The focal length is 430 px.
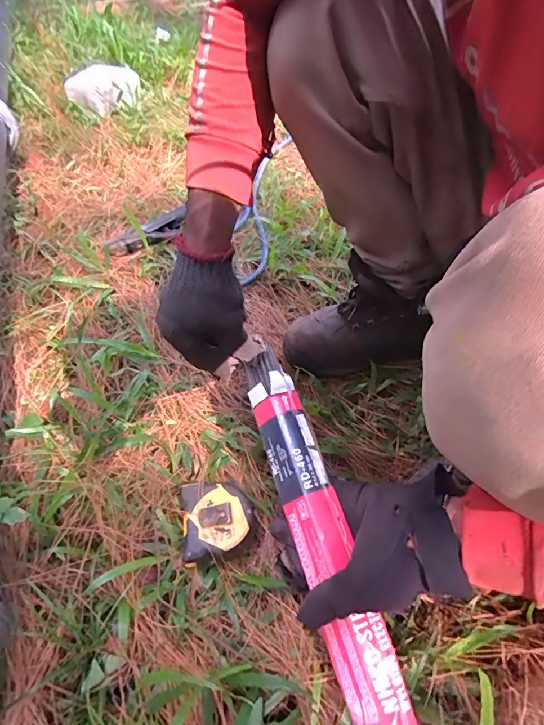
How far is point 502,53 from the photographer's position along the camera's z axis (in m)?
0.225

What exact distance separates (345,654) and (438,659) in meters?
0.085

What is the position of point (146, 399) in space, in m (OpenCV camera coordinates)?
(-0.165, 0.048, 0.566)

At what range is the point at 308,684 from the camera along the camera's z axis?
1.221ft

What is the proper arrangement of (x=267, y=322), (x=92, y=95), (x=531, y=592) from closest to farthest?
(x=531, y=592)
(x=267, y=322)
(x=92, y=95)

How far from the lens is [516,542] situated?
1.009 feet

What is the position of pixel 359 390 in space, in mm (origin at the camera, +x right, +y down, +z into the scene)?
(119, 38, 589)

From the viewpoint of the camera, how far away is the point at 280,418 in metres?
0.447

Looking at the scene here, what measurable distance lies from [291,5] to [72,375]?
523mm

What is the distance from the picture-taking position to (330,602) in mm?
349

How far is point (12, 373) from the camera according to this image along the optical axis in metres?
0.633

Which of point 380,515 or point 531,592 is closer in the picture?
point 531,592

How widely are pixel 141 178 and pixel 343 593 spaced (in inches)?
39.40

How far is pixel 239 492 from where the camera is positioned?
1.587 feet

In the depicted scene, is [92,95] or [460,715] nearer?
[460,715]

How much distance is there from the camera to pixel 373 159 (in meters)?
0.392

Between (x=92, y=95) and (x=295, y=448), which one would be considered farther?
(x=92, y=95)

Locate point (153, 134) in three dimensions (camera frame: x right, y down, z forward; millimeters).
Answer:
(-313, -602, 1139)

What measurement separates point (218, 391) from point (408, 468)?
26.8cm

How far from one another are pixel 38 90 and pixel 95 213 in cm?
76.7

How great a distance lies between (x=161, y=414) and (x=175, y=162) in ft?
2.555

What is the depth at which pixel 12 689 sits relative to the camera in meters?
0.370

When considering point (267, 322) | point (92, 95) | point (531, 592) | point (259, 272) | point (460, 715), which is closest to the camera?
point (531, 592)
